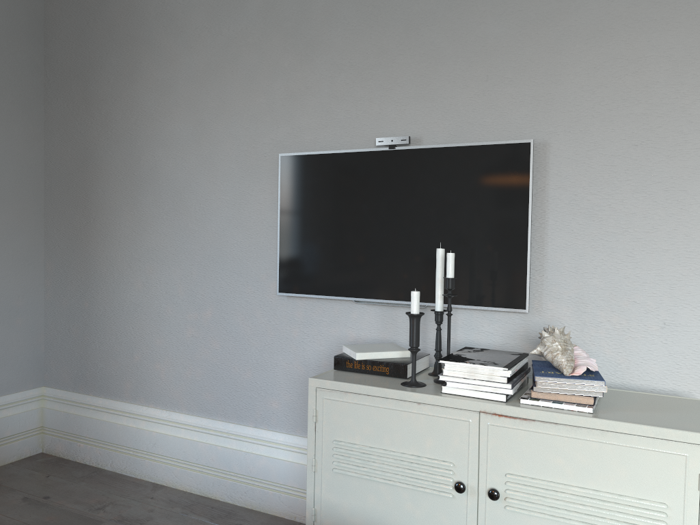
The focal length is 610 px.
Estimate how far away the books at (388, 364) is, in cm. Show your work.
Edge pixels: (334, 366), (429, 365)
Real size: about 34.0 cm
Apparent size = sqrt((429 - 334)^2 + (366 - 365)^2) = 95 px
Distance from the camera = focal length * real size / apparent size = 610 * 34.0 / 95 = 218.3 cm
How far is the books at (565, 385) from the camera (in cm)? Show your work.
Edge pixels: (534, 379), (605, 384)
Real size: about 21.2 cm
Apparent size = sqrt((605 - 534)^2 + (384 - 379)^2) = 71 px
Distance from the camera = focal length * real size / apparent size = 610 * 21.2 / 71 = 182.1 cm
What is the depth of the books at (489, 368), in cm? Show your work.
Edge pixels: (440, 362), (528, 359)
Real size: about 27.6 cm
Apparent size = sqrt((528 - 440)^2 + (362 - 359)^2) = 88 px
Distance from the camera = focal length * real size / apparent size = 610 * 27.6 / 88 = 191.3 cm
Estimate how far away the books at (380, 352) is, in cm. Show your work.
Edge pixels: (344, 353), (408, 350)
Real size: about 23.0 cm
Apparent size = sqrt((408 - 344)^2 + (353 - 350)^2) = 64 px
Distance from the camera = focal length * real size / apparent size = 610 * 23.0 / 64 = 219.2 cm
